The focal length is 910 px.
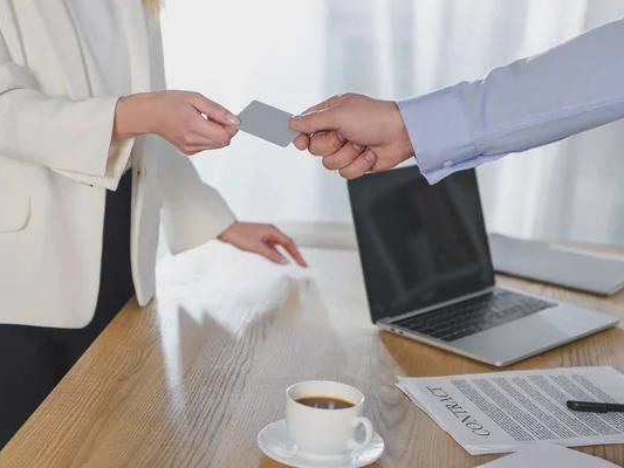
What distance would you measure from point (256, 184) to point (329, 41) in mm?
414

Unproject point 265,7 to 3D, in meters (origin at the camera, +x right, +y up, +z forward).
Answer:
(-0.12, 0.56, 2.26)

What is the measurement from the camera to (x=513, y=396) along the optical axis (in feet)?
3.86

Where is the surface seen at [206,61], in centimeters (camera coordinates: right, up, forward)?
(-27, 44, 232)

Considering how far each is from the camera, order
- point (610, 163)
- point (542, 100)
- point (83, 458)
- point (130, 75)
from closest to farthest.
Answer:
1. point (83, 458)
2. point (542, 100)
3. point (130, 75)
4. point (610, 163)

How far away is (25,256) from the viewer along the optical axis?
1.40 metres

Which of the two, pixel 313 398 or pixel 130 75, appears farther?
pixel 130 75

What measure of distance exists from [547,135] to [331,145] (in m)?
0.32

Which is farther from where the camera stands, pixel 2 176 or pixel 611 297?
pixel 611 297

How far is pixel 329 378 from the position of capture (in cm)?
123

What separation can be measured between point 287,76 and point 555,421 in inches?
54.7

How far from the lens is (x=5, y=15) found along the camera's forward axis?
1.34 meters

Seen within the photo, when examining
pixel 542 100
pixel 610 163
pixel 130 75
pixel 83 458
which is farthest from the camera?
pixel 610 163

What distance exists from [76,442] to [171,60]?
1.48 metres

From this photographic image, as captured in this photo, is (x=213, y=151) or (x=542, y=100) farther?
(x=213, y=151)

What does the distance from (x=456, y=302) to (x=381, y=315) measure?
0.17 m

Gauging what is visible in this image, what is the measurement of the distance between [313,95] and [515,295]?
0.92 m

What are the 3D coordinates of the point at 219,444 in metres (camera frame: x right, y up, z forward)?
(-0.10, -0.24, 1.03)

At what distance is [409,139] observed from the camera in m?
1.35

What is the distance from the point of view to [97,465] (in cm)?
97

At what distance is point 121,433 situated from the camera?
1.04 meters

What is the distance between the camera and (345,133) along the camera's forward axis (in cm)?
137

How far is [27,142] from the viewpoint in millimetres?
1295
